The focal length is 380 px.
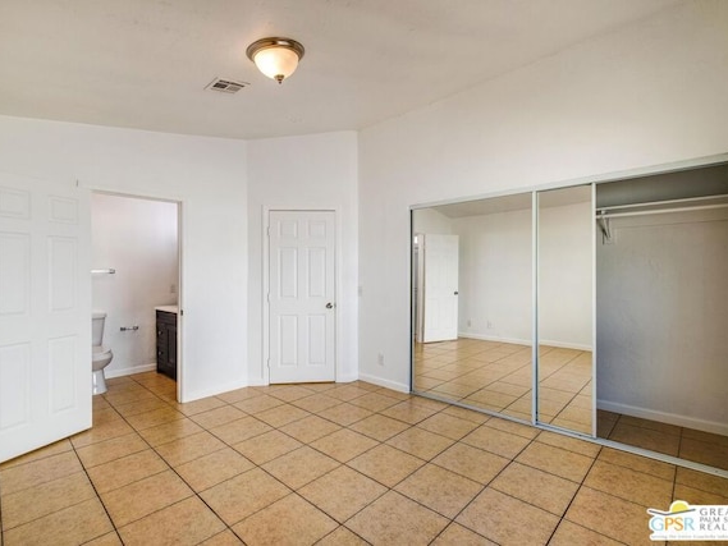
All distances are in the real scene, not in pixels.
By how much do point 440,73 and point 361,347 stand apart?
294 cm

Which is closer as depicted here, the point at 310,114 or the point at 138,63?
the point at 138,63

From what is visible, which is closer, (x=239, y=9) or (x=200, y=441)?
(x=239, y=9)

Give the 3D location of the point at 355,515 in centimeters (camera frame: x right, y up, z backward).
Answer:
(-5, -131, -205)

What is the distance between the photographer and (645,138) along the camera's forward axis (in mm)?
2604

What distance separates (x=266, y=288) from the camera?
435cm

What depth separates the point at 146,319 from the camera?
16.3ft

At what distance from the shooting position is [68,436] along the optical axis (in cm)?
301

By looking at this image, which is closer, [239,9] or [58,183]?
[239,9]

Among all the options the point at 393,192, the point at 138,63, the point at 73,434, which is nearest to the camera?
the point at 138,63

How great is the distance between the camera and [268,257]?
171 inches

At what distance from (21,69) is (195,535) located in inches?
123

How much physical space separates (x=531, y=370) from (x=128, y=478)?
10.2ft

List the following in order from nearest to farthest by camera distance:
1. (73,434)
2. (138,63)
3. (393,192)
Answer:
(138,63) < (73,434) < (393,192)

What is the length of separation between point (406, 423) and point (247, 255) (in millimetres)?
2518

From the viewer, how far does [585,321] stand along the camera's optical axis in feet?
9.90

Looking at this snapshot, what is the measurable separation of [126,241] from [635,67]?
5433 millimetres

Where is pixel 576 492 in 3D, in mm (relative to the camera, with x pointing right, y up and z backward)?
(1246, -1294, -2265)

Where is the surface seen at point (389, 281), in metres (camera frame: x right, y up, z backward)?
(0.28, -0.10, -4.22)

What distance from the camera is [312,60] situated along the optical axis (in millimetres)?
2719

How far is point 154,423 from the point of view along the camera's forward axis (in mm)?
3306

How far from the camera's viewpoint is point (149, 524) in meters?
1.97

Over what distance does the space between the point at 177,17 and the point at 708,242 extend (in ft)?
13.1
